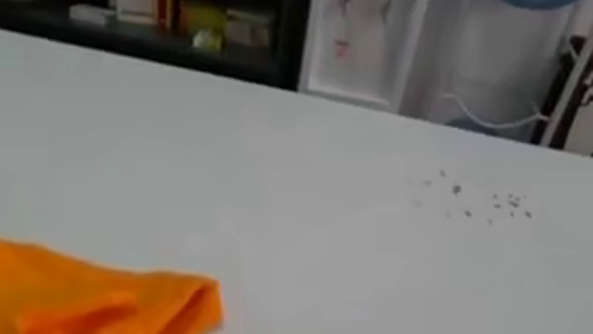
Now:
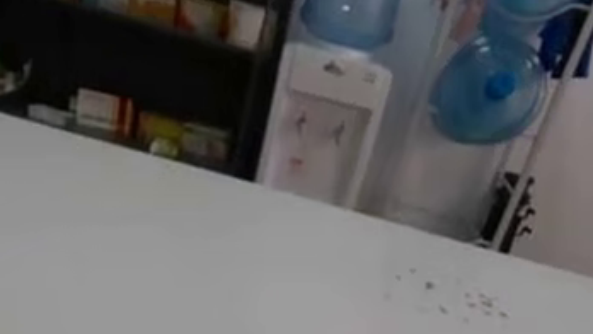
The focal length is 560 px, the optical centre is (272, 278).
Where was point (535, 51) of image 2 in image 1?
out of view
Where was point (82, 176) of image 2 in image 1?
[130, 103]
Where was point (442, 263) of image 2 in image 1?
[475, 163]
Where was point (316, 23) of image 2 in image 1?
out of view
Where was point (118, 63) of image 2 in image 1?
out of view
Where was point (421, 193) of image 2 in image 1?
[478, 66]
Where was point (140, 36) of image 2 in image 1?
out of view
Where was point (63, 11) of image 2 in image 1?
out of view
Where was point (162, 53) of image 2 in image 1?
out of view
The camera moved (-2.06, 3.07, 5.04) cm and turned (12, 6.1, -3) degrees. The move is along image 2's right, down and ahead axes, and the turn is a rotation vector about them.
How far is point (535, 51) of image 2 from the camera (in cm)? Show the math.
Match in image 1: out of view, so can't triangulate
Depth by eye: about 146.3 cm
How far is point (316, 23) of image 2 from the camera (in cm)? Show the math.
Match in image 1: out of view, so can't triangulate
Depth by eye: about 151.3 cm
